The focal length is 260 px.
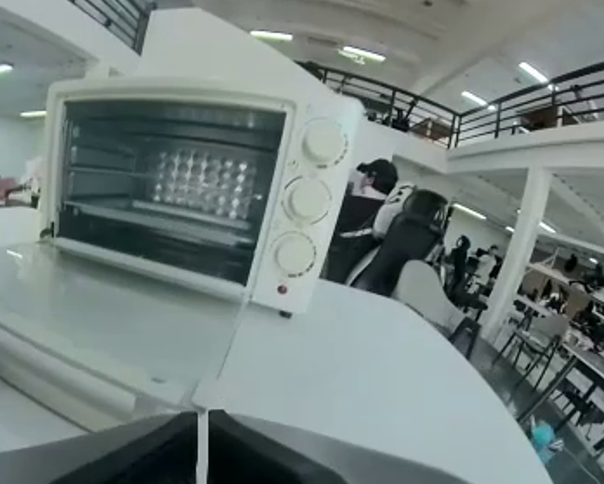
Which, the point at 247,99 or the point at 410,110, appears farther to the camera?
the point at 410,110

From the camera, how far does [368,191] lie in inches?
67.57

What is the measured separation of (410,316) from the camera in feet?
1.898

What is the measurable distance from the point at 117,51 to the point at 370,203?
3.701 m

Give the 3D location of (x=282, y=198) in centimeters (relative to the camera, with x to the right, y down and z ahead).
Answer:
(-2.2, -5.1, 31.4)

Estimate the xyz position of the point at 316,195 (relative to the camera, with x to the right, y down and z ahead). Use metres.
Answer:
(0.018, -0.054, 0.315)

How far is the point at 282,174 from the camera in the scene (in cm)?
31.3

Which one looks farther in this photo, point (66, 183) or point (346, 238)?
point (346, 238)

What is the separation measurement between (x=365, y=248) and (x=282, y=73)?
9.920ft

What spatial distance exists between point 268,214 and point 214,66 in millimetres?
3933

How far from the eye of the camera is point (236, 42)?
128.05 inches

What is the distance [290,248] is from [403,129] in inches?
224.61

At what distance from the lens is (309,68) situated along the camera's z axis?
16.275 feet

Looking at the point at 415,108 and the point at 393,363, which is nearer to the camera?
the point at 393,363

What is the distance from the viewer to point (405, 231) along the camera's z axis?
1.423 metres

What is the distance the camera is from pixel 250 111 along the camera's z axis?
314 millimetres

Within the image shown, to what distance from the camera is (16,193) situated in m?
1.555
